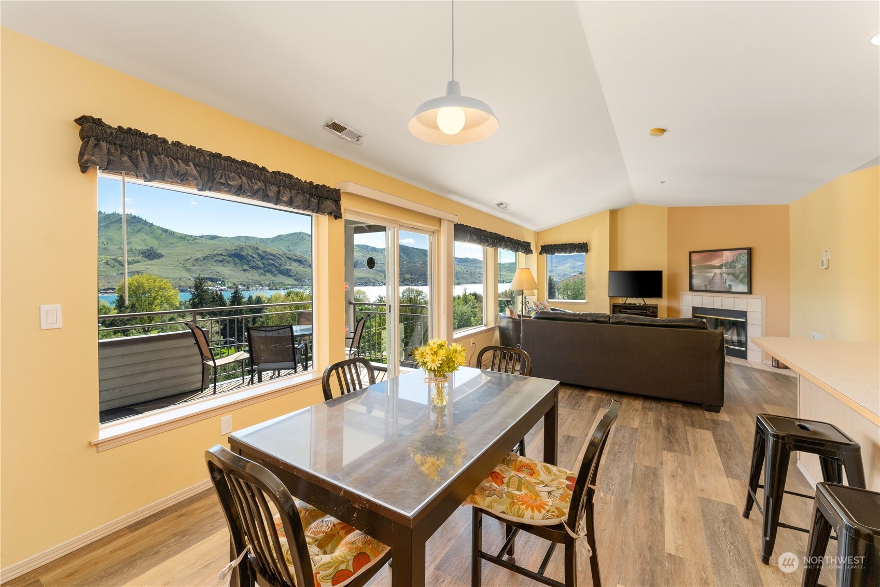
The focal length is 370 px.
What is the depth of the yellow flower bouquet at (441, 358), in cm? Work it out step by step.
Edge pixels: (411, 354), (465, 354)
Real size ≈ 25.7 cm
Size in the image = 465 − 411 = 54 px
Depth = focal length × real size ÷ size in the image = 370 × 25.7 ÷ 54 = 176.1 cm
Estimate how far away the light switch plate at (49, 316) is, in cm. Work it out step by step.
Edge pixels: (51, 304), (51, 328)
Real size ≈ 11.2 cm
Size in the image = 328 − 304 = 24 px
Depth = focal length × real size ÷ size in the image = 370 × 11.2 ÷ 24 = 172.7 cm
